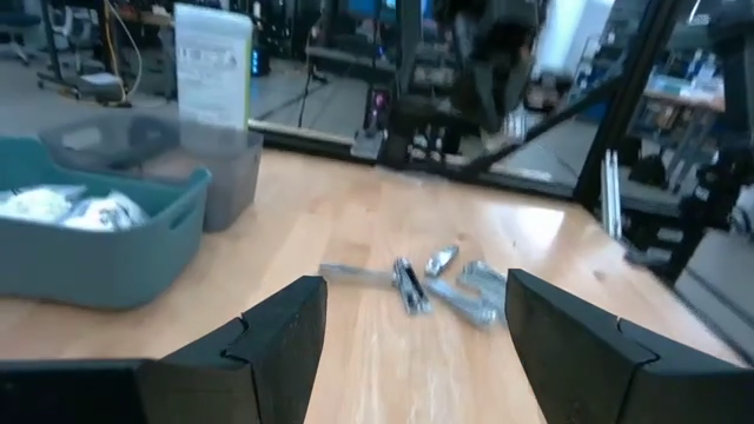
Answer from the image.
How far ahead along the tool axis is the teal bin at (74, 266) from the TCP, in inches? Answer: ~5in.
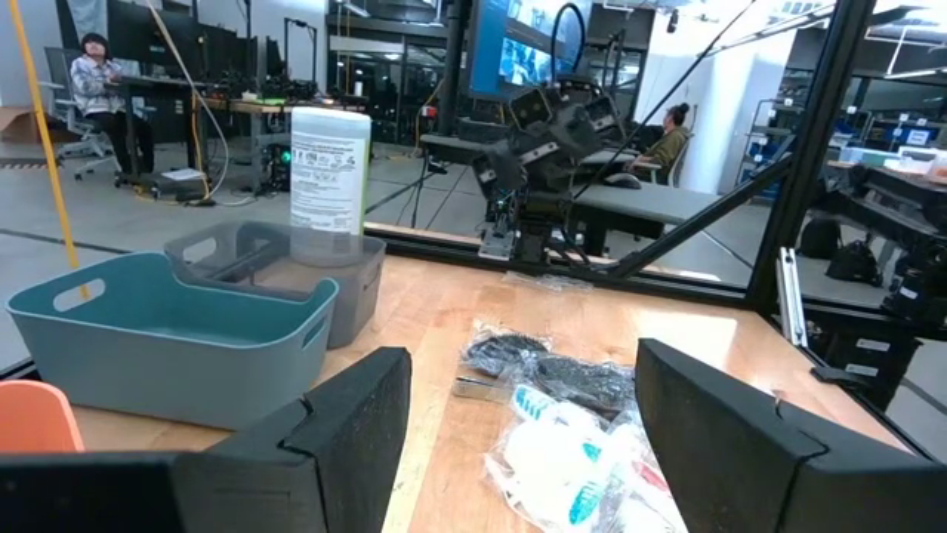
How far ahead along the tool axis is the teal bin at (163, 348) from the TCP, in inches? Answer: ~7in.
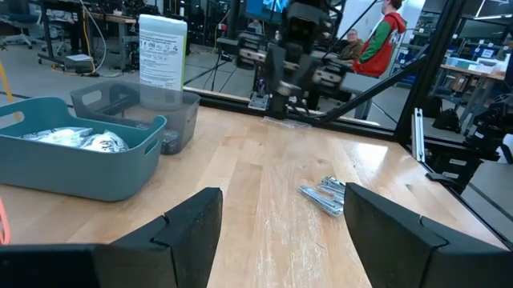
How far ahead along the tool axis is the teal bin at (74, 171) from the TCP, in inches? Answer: ~7in.
